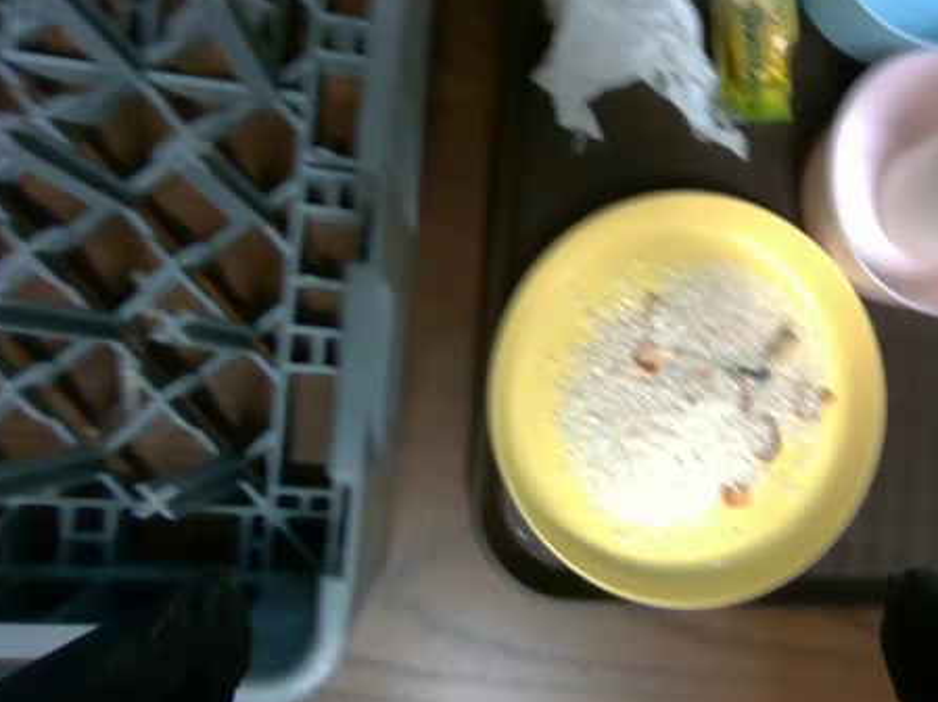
If someone wants to set a spoon beside the yellow-green wrapper on the side opposite the gripper, which side, left or right, in the camera's view should they use?
=> right
Suppose the white tissue is dragged straight away from the yellow-green wrapper. Which way does it move in the camera's view, right or left?
=> left
Would a gripper entering from the left border of the photo reach the white tissue sooner than one entering from the right border?
=> no
Which way should the gripper drift, left or right, to steer clear of the big yellow plate located at 705,567?
=> left
If the light blue bowl located at 876,24 were knocked straight sideways toward the farther of the photo's left and right edges, which edge would it head for, right or left?
=> left
If I push the light blue bowl located at 876,24 from its left side, will it move toward the centre or away from the centre of the photo?
=> away from the centre
